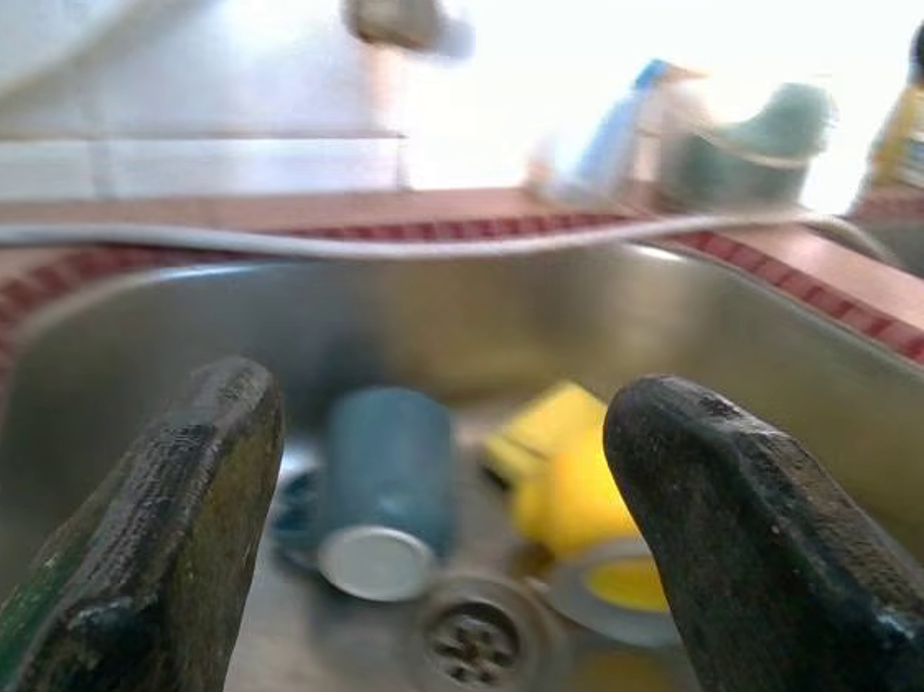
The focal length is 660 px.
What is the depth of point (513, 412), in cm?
44.9
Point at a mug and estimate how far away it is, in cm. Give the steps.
Location: (389, 476)
Edges: (328, 581), (439, 404)
Span in pixels = √((439 - 328)² + (581 - 404)²) = 209 px
Real span ≈ 11.1 cm
Depth = focal length · real span / span in pixels = 660 · 11.1 / 209 = 35.1 cm
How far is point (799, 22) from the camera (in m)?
0.45
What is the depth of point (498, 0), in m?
0.41
